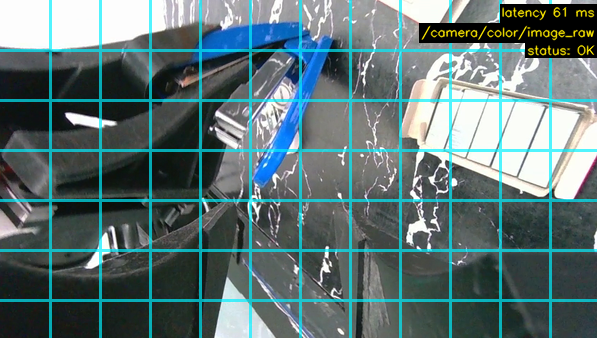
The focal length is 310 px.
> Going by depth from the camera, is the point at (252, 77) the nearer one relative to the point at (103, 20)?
yep
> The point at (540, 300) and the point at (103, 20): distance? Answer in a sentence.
The 3D distance between the point at (540, 300) and the point at (103, 20) comes to 700 mm.
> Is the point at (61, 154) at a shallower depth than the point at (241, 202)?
yep
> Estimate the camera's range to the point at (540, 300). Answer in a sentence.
The estimated depth of the point at (540, 300) from the camera is 31 mm.
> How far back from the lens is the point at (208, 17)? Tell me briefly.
The depth of the point at (208, 17) is 424 mm.
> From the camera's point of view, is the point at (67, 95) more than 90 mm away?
yep
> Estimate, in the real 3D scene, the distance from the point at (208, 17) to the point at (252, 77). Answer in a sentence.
The direct distance between the point at (208, 17) and the point at (252, 77) works out to 307 mm.
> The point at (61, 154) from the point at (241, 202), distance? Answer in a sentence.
Taking depth into account, the point at (61, 154) and the point at (241, 202) are 311 mm apart.
